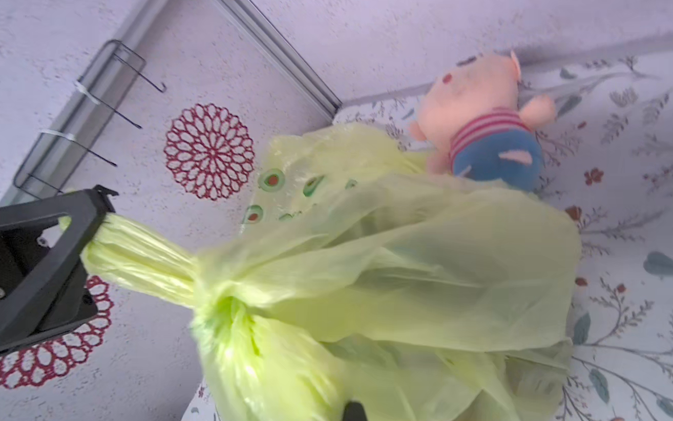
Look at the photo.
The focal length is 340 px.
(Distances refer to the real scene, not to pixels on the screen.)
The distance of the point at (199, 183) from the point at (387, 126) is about 0.370 m.
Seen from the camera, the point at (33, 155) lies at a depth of 0.498 m.
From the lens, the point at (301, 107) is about 0.787 m away.
